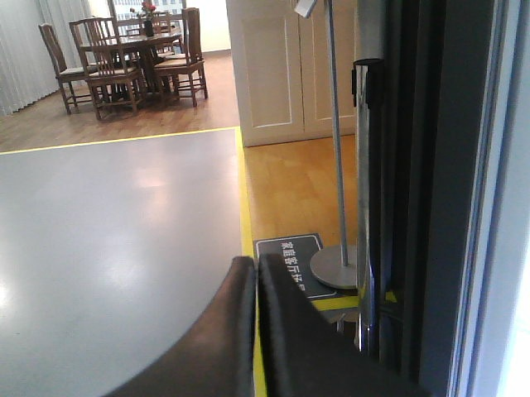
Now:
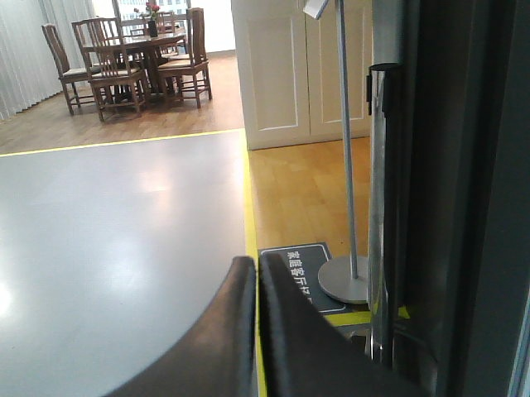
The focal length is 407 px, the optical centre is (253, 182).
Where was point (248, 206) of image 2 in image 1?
[243, 200]
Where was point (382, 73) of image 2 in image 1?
[365, 67]
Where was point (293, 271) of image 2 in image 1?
[287, 260]
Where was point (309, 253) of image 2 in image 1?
[302, 243]
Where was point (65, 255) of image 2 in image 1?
[65, 249]
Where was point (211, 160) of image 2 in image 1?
[207, 157]
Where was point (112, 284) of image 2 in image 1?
[112, 274]
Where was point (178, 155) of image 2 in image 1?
[175, 152]
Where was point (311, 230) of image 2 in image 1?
[304, 222]
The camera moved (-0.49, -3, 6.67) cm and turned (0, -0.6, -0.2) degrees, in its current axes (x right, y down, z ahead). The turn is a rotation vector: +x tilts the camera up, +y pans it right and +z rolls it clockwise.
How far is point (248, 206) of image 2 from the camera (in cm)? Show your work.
In image 1: (243, 200)
Lens distortion: small
Without the rotation = (243, 200) rotated by (0, 0.6, 0.2) degrees = (247, 200)
Disparity in y = 200 - 206 = -6 px, too small to triangulate
Depth by eye ~ 224.2 cm
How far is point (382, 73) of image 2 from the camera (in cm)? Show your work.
In image 1: (365, 67)
Lens distortion: small
Without the rotation = (365, 67) rotated by (0, 0.6, 0.2) degrees = (370, 67)
Disparity in x = 370 - 382 = -12 px
Pixels from centre = 370 - 253 = 117 px
Depth = (focal length * move right - pixels from centre * move ahead) / disparity = (407 * (-0.49) - 117 * 6.67) / (-12) = (-199.43 - 780.39) / (-12) = -979.82 / (-12) = 81.7 cm
